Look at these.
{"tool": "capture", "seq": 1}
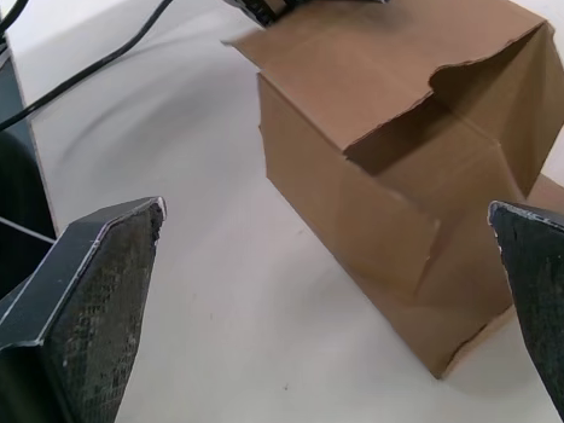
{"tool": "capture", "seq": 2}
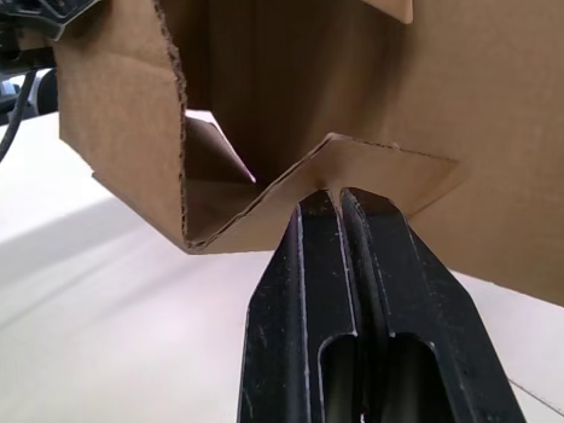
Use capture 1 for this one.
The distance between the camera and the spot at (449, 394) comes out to 0.170m.
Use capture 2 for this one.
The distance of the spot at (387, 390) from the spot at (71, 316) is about 0.307m.
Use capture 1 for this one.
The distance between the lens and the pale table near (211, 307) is 0.216m.
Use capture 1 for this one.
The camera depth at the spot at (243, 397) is 0.191m.
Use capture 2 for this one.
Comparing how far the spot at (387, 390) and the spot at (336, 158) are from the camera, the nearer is the spot at (387, 390).
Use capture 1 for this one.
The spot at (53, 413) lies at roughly 0.063m from the camera.
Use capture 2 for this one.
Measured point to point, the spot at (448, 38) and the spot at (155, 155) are 0.069m apart.
